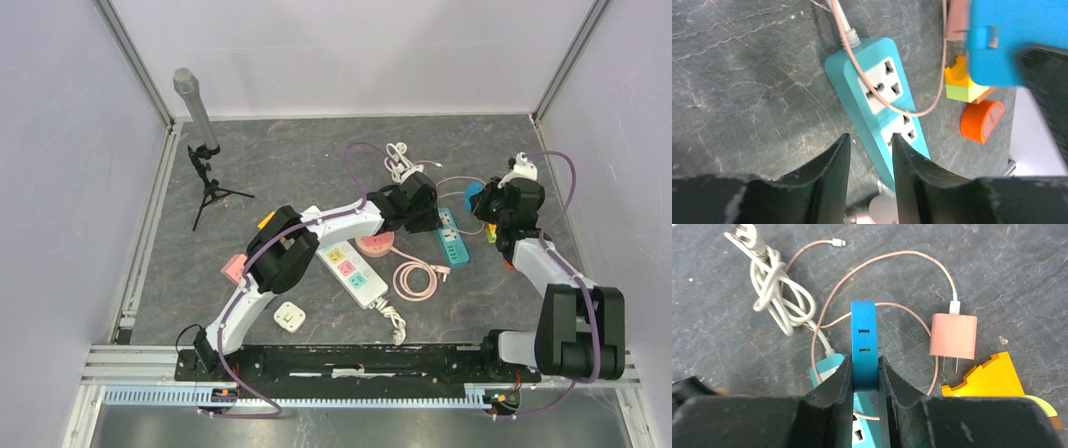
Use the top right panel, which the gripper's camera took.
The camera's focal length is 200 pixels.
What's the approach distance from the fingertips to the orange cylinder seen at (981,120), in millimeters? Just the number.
78

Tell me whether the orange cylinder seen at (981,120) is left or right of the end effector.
right

